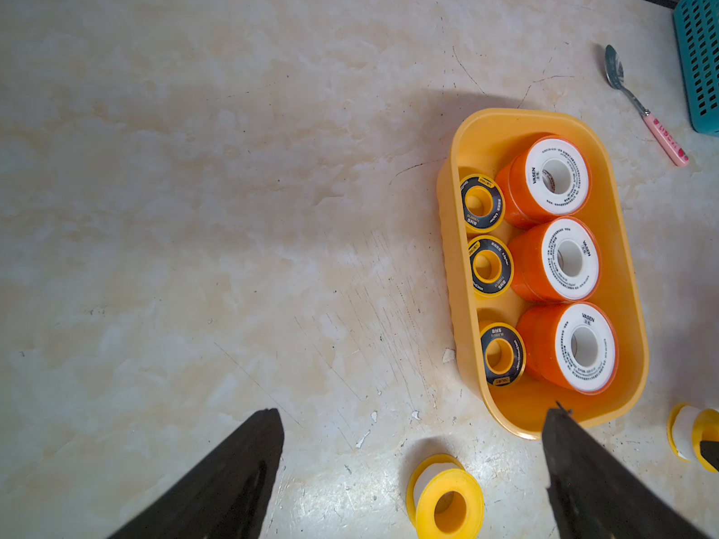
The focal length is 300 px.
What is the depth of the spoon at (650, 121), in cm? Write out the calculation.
Real span ≈ 16.3 cm
Edge pixels: (605, 56), (680, 165)
Span in the image = √((680 − 605)² + (165 − 56)²) = 132 px
Distance = focal length × real span ÷ span in the image = 300 × 16.3 ÷ 132 = 37.0 cm
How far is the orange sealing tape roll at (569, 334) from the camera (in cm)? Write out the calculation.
Real span ≈ 7.6 cm
Edge pixels: (526, 354), (616, 345)
Span in the image = √((616 − 526)² + (354 − 345)²) = 90 px
Distance = focal length × real span ÷ span in the image = 300 × 7.6 ÷ 90 = 25.3 cm
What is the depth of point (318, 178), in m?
0.266
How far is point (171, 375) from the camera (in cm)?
21.6
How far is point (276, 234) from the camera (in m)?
0.250
